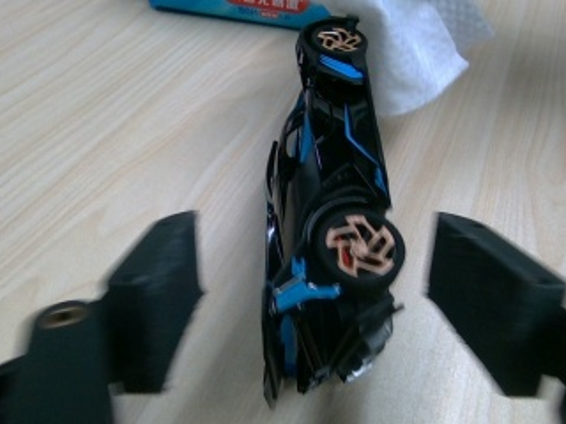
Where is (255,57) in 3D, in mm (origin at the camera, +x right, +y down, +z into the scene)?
(-18, -100, 248)

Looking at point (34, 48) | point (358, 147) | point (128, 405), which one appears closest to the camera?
point (358, 147)

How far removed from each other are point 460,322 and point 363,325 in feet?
0.075

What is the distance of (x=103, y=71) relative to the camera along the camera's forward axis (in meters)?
0.237

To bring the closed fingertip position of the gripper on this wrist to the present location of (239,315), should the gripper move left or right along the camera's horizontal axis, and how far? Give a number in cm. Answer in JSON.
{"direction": "left", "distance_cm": 2.6}

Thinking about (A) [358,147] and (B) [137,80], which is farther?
(B) [137,80]

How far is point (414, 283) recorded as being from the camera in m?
0.159

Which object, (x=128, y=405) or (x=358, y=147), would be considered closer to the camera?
(x=358, y=147)

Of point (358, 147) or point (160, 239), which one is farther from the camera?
point (358, 147)

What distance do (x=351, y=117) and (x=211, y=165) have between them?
9.9 centimetres

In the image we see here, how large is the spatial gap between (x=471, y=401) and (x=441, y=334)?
2.4cm

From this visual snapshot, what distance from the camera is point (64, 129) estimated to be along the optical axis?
0.678ft

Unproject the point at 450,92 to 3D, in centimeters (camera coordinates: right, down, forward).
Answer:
(10.1, -7.2, 23.2)

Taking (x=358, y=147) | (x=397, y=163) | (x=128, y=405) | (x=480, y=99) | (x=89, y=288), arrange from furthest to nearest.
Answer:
(x=480, y=99) → (x=397, y=163) → (x=89, y=288) → (x=128, y=405) → (x=358, y=147)

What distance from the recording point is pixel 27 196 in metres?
0.180

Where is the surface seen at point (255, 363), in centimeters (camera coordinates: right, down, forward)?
(-1.0, 5.5, 13.9)

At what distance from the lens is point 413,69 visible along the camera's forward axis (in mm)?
180

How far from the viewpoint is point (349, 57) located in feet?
0.438

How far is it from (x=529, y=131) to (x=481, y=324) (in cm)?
17.9

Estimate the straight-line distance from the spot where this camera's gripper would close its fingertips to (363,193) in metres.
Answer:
0.025

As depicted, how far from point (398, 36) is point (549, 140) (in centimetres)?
10.9

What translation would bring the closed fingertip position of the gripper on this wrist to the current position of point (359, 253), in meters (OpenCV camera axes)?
(0.007, 0.001, -0.031)

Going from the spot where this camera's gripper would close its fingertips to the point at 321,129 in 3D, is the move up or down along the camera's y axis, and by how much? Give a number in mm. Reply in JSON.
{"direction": "up", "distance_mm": 32}

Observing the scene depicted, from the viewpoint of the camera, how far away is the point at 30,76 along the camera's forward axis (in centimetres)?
23.2

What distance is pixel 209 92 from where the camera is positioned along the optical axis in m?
0.227

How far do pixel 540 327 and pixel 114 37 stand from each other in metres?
0.285

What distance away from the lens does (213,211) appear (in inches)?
7.00
